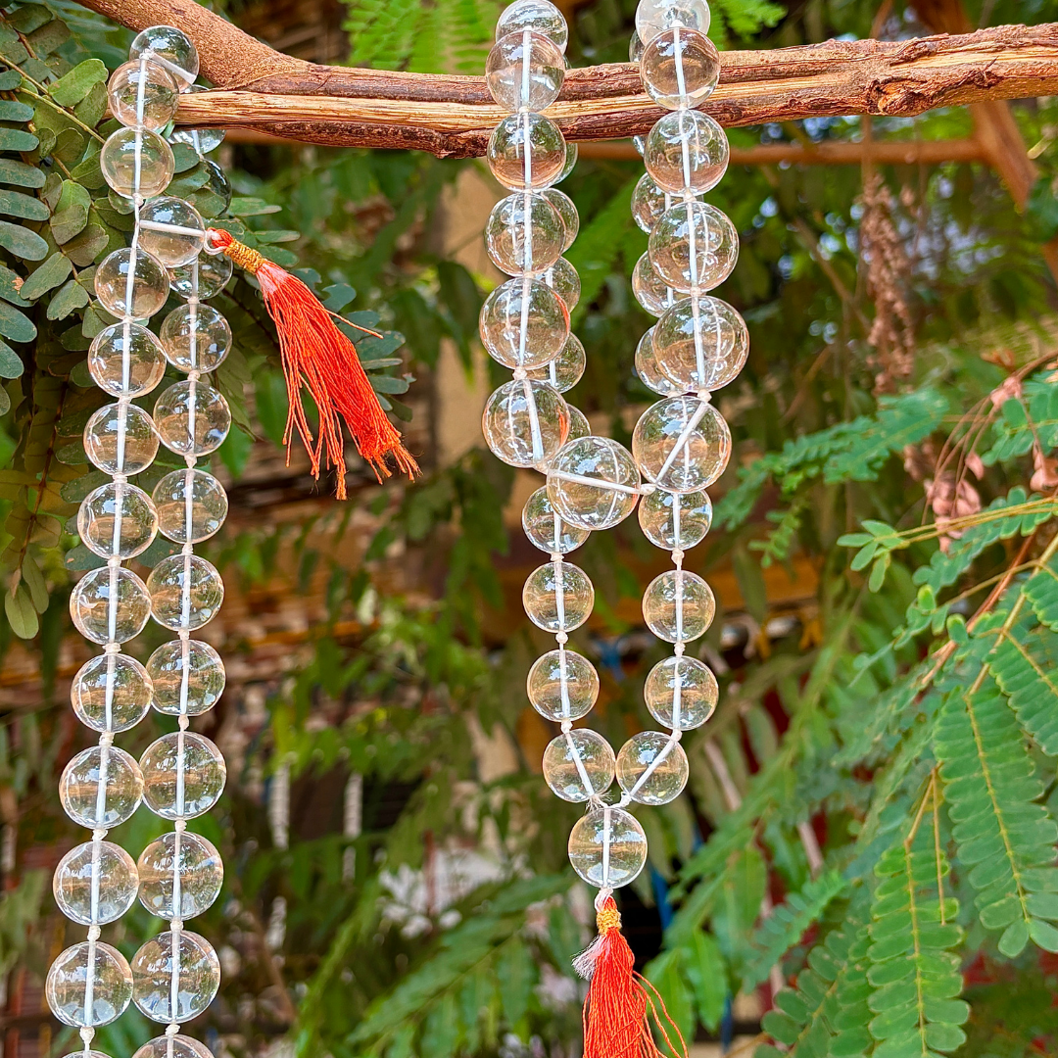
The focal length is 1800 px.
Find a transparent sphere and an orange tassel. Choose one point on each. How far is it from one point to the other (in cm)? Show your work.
Transparent sphere: pixel (682, 445), depth ≈ 24.7 cm
Orange tassel: pixel (319, 371), depth ≈ 25.9 cm
Offset in the image plane ≈ 5.2 cm
Depth offset = 25.9 - 24.7 = 1.2 cm
Total distance = √(offset in the image plane² + depth offset²) = √(5.2² + 1.2²) = 5.3 cm
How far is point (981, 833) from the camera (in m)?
0.28
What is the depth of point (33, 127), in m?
0.27
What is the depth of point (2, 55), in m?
0.28
